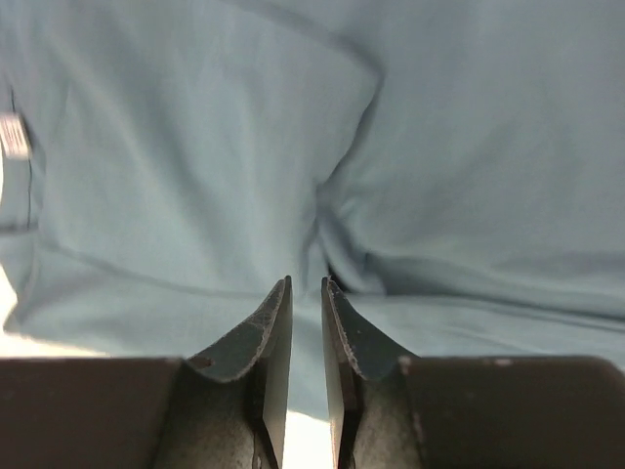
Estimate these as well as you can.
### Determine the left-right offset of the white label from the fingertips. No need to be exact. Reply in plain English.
Measured sideways from the fingers, the position of the white label is 0.21m left.

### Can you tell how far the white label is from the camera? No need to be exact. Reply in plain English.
The white label has a depth from the camera of 0.27m.

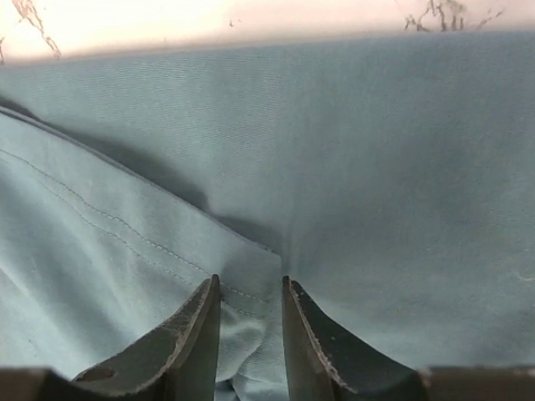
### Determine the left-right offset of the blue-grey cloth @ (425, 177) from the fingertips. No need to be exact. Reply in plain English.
Measured sideways from the fingers, the position of the blue-grey cloth is 0.05m right.

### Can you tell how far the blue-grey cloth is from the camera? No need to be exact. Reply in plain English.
The blue-grey cloth has a depth from the camera of 0.12m.

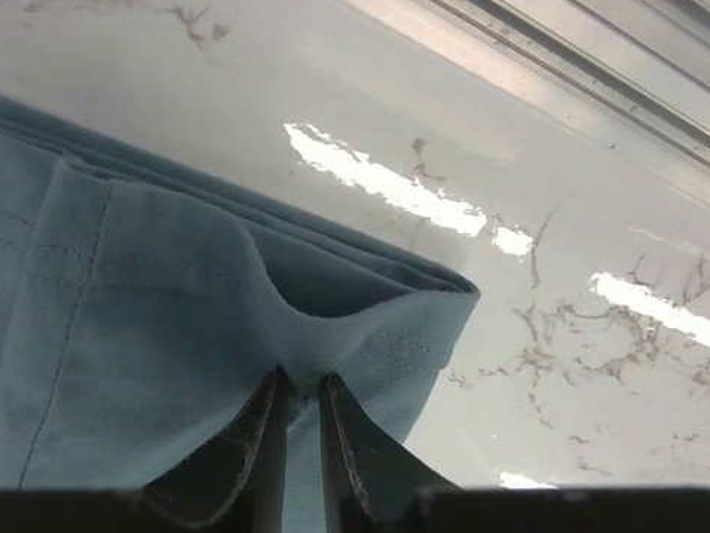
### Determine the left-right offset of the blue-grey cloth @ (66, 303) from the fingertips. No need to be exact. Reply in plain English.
Measured sideways from the fingers, the position of the blue-grey cloth is 0.05m left.

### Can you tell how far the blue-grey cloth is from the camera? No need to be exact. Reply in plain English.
The blue-grey cloth has a depth from the camera of 0.13m.

